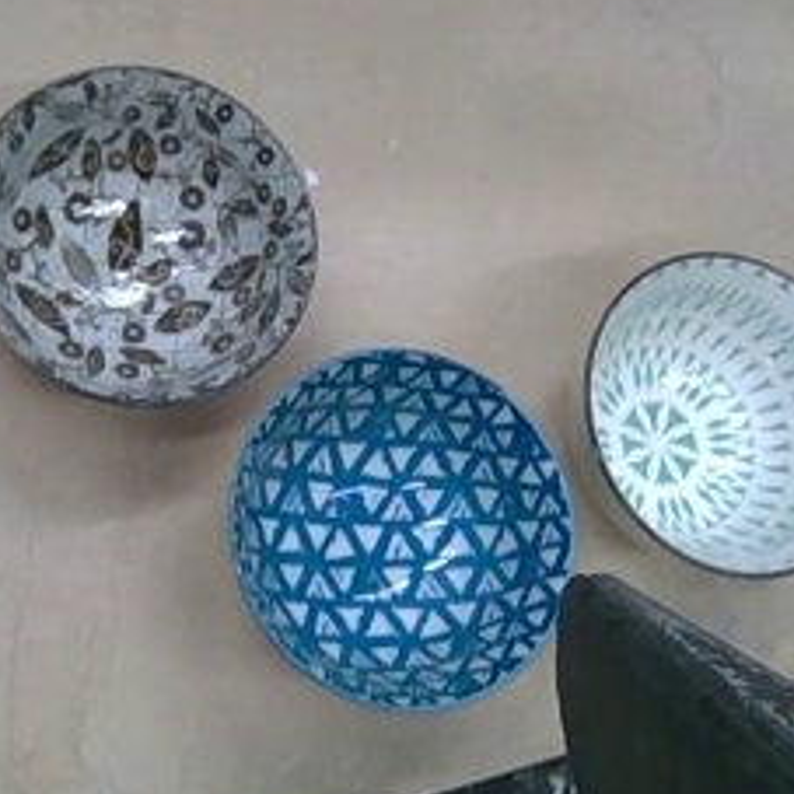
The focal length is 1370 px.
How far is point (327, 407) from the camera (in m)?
0.464
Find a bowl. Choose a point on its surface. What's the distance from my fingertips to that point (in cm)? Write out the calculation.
Where the fingertips would meet: at (152, 605), depth ≈ 14.8 cm
Bowl: at (400, 494), depth ≈ 48.4 cm
Ahead = object depth − fingertip depth = 48.4 − 14.8 = 33.6 cm
Right of the fingertips ≈ 7.0 cm
Down from the fingertips ≈ 1.8 cm
Straight-line distance = √(ahead² + right² + down²) = √(33.6² + 7.0² + 1.8²) = 34.4 cm
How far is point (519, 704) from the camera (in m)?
0.488
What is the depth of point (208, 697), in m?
0.464
